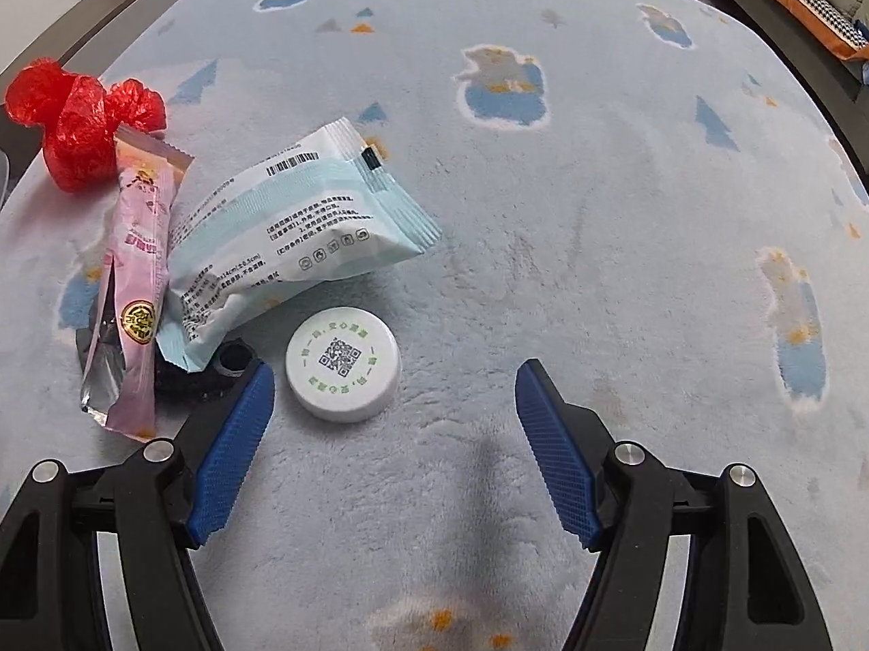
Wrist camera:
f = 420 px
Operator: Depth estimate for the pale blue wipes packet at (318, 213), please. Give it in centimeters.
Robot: approximately 13.2 centimeters
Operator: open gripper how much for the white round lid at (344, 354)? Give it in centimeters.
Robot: approximately 3.8 centimeters
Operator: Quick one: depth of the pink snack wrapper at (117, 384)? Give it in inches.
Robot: approximately 4.3 inches
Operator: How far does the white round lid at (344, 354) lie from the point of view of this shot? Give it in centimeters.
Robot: approximately 13.6 centimeters
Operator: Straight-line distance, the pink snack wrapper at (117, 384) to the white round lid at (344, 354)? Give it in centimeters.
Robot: approximately 7.7 centimeters
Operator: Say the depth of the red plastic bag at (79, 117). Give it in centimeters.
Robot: approximately 16.8 centimeters
